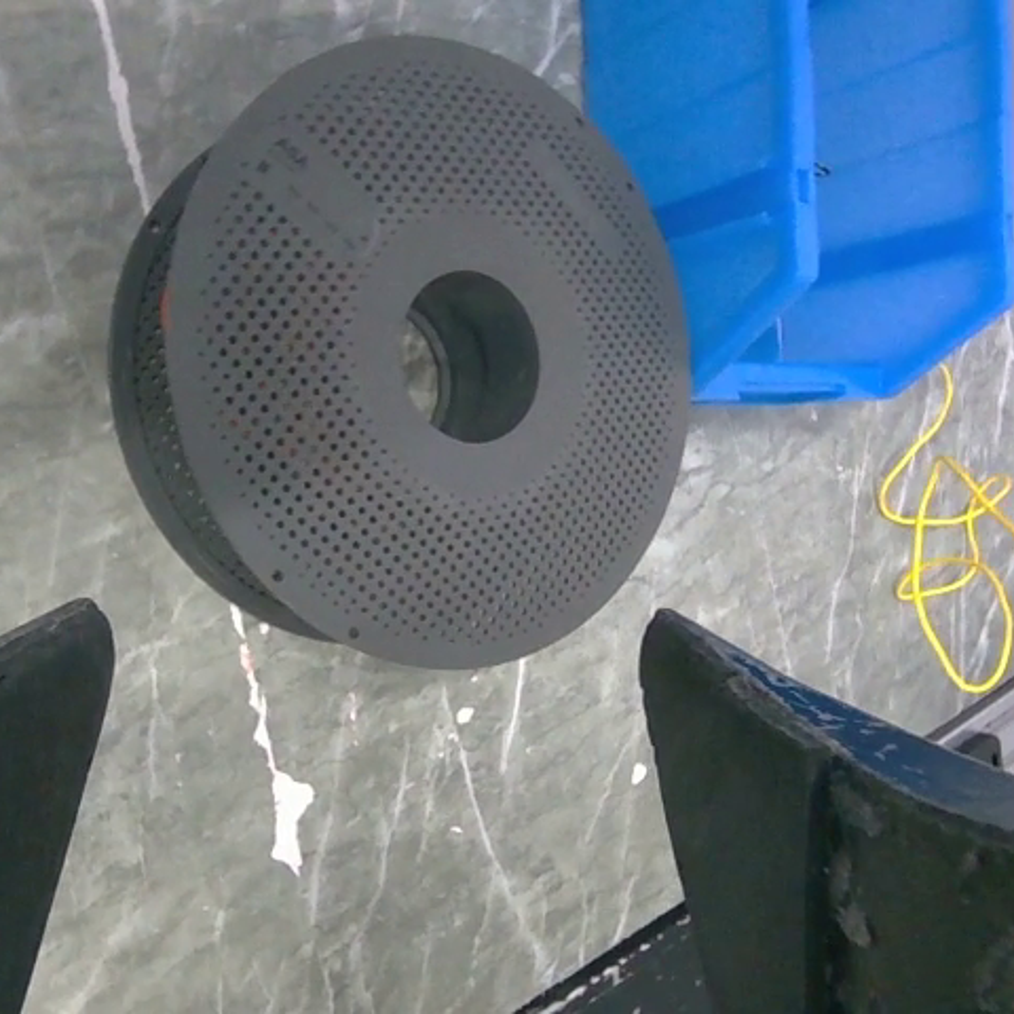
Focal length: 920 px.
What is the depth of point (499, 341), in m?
0.32
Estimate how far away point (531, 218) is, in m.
0.30
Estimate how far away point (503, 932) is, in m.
0.39
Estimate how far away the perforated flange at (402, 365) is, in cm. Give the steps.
True size: about 19.2 cm
Edge pixels: (319, 629), (499, 59)
Size in the image = sqrt((499 - 319)^2 + (629 - 59)^2) = 598 px
Depth = focal length * true size / size in the image = 920 * 19.2 / 598 = 29.5 cm
